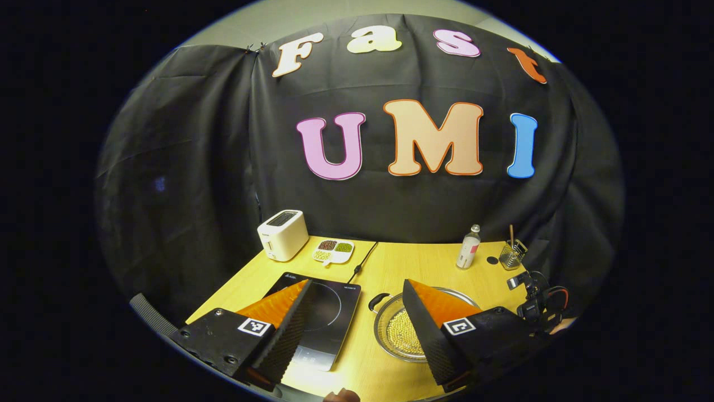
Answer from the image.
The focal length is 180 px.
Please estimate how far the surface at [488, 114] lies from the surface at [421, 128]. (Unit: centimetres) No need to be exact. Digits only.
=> 27
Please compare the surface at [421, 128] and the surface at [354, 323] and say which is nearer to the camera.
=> surface at [354, 323]
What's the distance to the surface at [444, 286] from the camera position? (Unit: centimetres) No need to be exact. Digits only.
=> 45
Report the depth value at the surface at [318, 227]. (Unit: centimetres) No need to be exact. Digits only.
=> 82
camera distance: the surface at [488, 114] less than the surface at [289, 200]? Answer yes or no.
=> yes
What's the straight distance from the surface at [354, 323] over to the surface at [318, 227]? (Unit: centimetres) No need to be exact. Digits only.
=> 53
